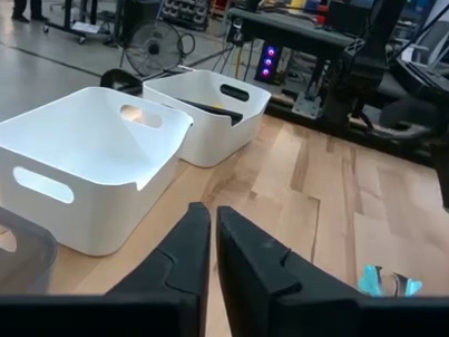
Input: What lateral offset do the fingertips have to make up to be aligned with the white bin at pixel (84, 163), in millimeters? Roughly is fine.
Output: 129 mm to the left.
Input: how far do the fingers have to go forward to get to the white bin at pixel (84, 163)
[millimeters] Roughly is fine.
Output: 315 mm.
